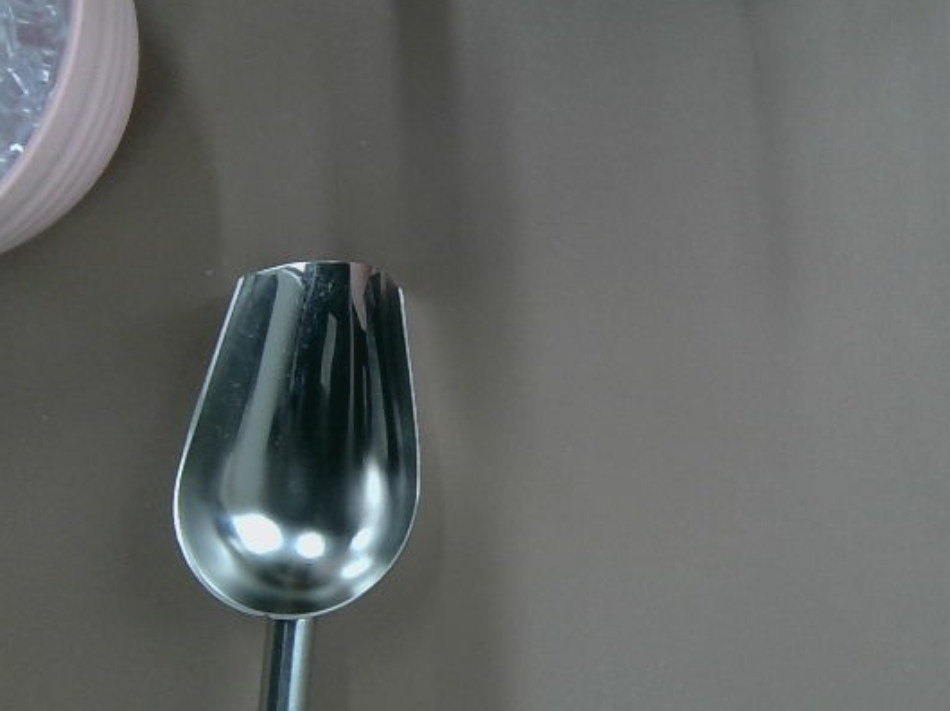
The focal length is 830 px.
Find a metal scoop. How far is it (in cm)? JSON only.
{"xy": [297, 483], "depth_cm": 33.8}
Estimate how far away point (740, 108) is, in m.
0.361
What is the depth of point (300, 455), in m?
0.340
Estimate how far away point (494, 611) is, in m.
0.370
